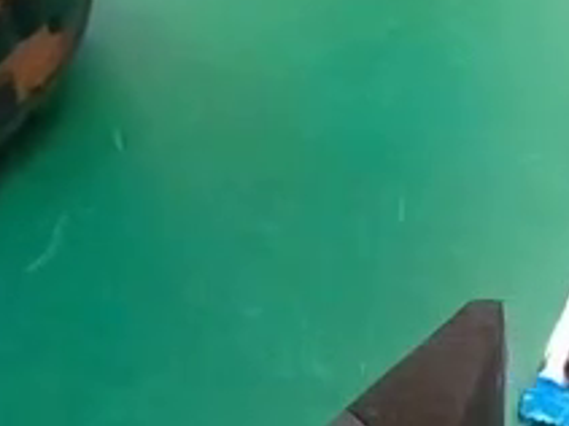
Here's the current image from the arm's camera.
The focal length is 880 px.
### Please tell me the depth of the point at (297, 244) as seen from the camera. (Unit: mm)
261 mm

### Say the depth of the point at (322, 101). (Unit: mm)
289 mm

### Compute the depth of the point at (262, 378) in camera coordinates. (Unit: mm)
239 mm

### The point at (84, 252) and the point at (316, 1): which is further from the camera?
the point at (316, 1)

### What's the range from the camera to the point at (198, 133)? (Unit: mm)
283 mm

### From where this photo was taken, how far away is the point at (249, 257)? (Unit: mm)
258 mm

